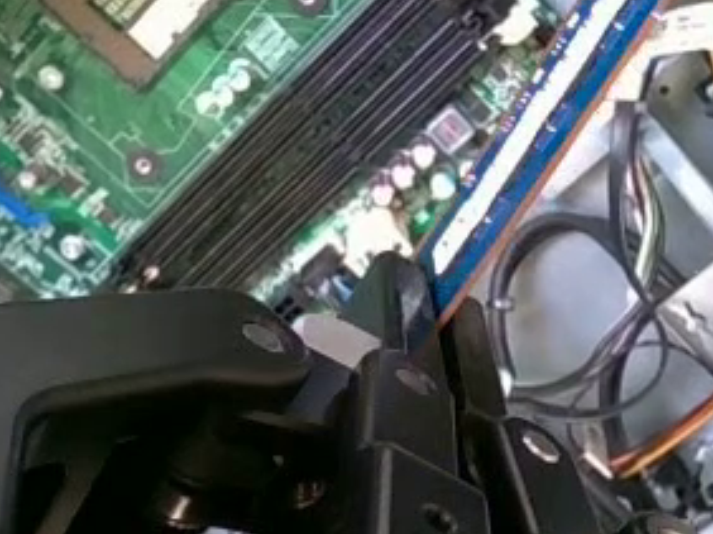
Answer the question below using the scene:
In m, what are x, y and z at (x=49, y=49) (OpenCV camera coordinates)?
(-0.093, -0.066, 0.311)

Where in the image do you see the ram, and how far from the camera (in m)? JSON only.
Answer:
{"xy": [577, 79], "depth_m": 0.149}

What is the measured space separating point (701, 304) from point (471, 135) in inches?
3.45

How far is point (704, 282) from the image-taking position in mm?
294

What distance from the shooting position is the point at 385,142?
315 millimetres

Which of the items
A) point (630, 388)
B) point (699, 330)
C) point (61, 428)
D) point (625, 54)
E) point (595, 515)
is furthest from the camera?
point (630, 388)

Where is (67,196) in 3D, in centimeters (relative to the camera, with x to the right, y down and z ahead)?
(-9.4, -2.3, 33.0)

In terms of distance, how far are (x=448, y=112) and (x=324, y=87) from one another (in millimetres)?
38

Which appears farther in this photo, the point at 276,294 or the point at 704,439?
the point at 704,439

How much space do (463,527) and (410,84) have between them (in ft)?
0.76

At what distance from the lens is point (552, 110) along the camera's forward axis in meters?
0.15

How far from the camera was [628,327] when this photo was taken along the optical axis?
30.6 cm

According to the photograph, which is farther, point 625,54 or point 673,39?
point 673,39

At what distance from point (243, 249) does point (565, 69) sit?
19.4cm

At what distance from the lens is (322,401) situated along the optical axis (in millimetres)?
116

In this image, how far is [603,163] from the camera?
1.109 feet

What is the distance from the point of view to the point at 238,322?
113mm

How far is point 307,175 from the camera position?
320 mm
